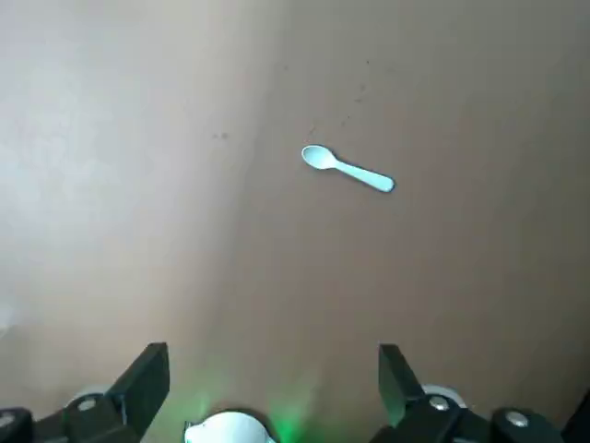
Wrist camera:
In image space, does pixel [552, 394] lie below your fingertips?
Yes.
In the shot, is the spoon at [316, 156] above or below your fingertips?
In the shot, the spoon at [316, 156] is above the fingertips.
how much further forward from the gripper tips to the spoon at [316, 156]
Still 16.4 inches.
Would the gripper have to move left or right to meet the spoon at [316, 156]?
Hmm, right.
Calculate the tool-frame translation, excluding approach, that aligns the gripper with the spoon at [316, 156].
It's 1.5 inches right and 4.4 inches up in the gripper's frame.
